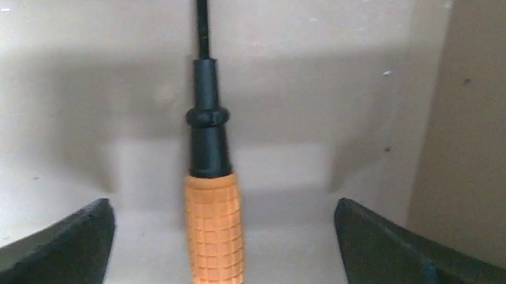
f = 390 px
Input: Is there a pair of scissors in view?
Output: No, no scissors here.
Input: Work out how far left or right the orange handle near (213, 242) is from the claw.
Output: 7mm to the left.
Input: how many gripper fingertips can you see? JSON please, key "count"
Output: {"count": 2}
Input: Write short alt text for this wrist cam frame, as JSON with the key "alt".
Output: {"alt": "A tool with a thin dark shaft and a textured grip lying on a pale speckled surface between two gripper fingertips"}
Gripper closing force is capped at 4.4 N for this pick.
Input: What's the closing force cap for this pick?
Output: The closing force is capped at 4.4 N.
